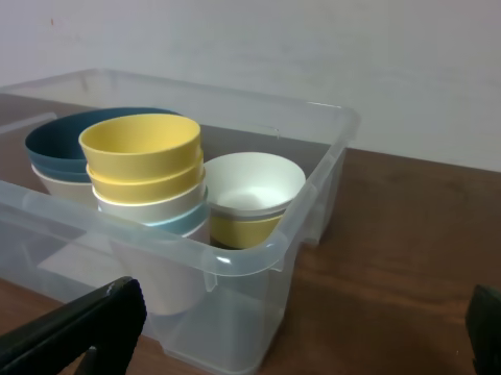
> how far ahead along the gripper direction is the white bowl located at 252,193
0.278 m
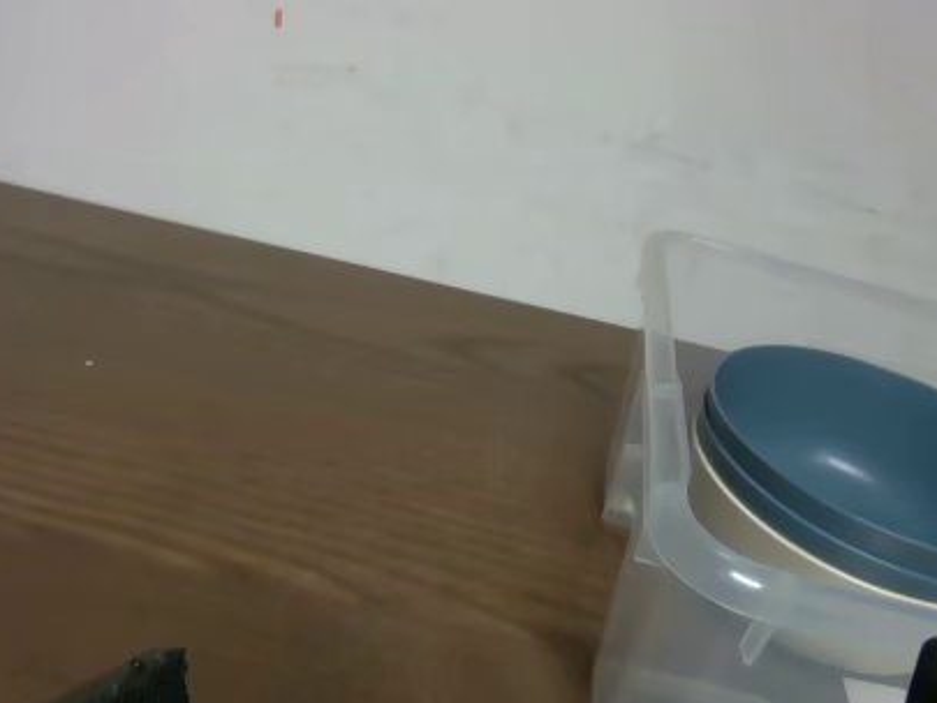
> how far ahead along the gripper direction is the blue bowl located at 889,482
0.267 m
